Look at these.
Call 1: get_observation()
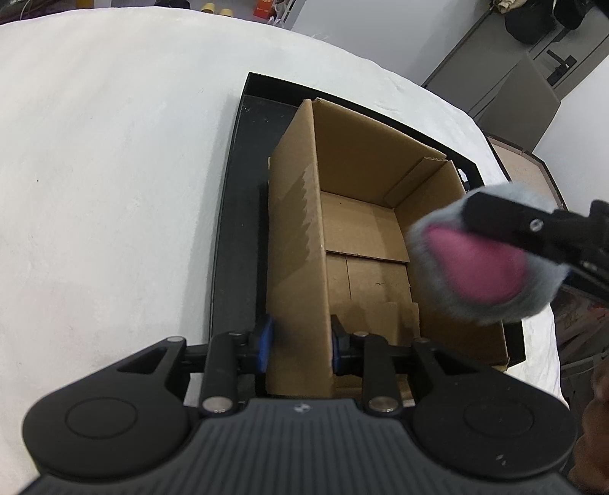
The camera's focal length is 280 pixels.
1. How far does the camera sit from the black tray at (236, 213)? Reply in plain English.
22.5 cm.
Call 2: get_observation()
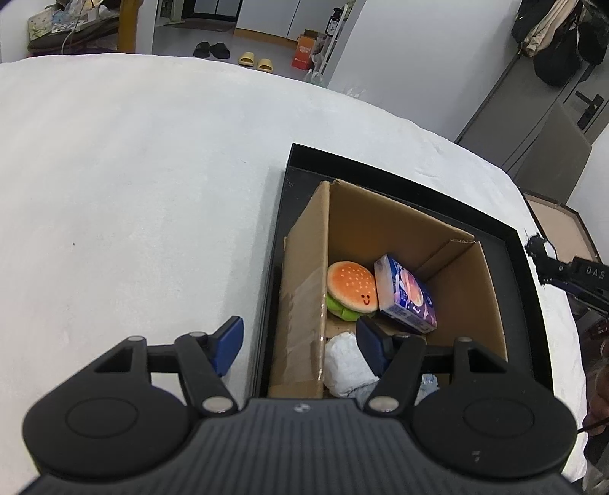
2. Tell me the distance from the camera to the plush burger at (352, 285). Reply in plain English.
Roughly 20.5 cm from the viewpoint.
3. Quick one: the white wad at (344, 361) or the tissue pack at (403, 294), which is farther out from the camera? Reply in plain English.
The tissue pack, I'd say.
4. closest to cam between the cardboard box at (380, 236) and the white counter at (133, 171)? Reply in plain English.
The cardboard box is in front.
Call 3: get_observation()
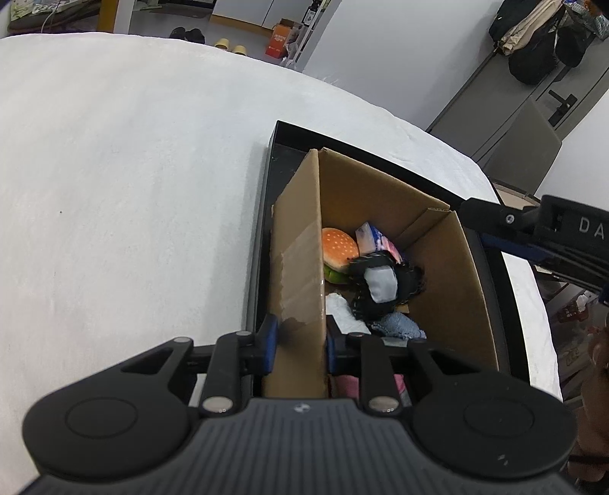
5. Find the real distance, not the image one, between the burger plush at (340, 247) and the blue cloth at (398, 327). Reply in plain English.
7.6 cm
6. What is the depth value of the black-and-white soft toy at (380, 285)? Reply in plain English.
Its depth is about 18.9 cm.
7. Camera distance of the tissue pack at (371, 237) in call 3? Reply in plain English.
About 23.2 cm.
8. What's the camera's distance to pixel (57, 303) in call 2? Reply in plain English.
Approximately 16.4 cm.
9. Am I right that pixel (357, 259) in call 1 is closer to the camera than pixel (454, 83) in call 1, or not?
Yep
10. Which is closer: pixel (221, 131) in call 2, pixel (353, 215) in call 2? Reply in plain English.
Pixel (353, 215) in call 2 is in front.
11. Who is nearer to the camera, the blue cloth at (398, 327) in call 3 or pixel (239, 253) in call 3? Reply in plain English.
The blue cloth at (398, 327) in call 3, by the look of it.
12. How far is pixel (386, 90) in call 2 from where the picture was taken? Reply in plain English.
Looks like 127.0 cm.
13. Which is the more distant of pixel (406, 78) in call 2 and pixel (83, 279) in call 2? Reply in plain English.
I'd go with pixel (406, 78) in call 2.
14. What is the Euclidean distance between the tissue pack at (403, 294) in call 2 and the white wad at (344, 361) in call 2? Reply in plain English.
Around 6.8 cm, point to point.
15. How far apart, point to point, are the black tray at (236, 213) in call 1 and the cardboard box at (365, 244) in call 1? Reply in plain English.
~11.2 cm
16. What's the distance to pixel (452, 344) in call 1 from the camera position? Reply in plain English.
Pixel (452, 344) in call 1 sits about 19.1 cm away.
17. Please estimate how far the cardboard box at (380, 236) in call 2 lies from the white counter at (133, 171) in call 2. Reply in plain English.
It comes to 25.7 cm.
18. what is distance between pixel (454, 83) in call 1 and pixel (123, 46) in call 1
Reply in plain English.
That's roughly 155.1 cm.
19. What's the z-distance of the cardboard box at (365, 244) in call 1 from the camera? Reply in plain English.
It's roughly 24.0 cm from the lens.
